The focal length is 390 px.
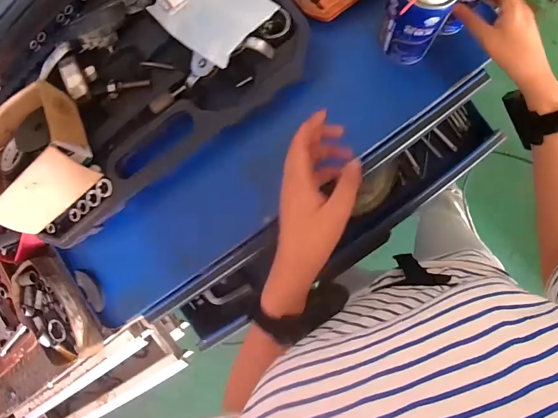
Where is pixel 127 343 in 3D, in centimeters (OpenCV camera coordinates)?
(-31.1, 28.3, 73.5)

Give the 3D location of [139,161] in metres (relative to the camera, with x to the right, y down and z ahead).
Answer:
(-0.170, -0.055, 0.455)

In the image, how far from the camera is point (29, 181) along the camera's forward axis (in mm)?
392

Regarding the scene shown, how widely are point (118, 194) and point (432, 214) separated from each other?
2.205 feet

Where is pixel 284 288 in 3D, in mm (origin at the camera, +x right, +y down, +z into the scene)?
(5, 73, 352)

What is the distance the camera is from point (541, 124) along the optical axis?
1.332 feet

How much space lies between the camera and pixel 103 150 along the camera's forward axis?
46.4 centimetres

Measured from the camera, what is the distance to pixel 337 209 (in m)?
0.338

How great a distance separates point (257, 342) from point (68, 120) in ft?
1.107

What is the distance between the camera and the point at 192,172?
0.498 meters

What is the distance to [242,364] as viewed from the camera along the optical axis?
15.06 inches

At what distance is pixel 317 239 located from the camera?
1.115 feet

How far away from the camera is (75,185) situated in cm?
45.1

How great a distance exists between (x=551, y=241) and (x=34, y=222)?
2.061ft

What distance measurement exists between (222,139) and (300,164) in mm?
189

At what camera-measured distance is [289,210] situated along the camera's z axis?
344mm
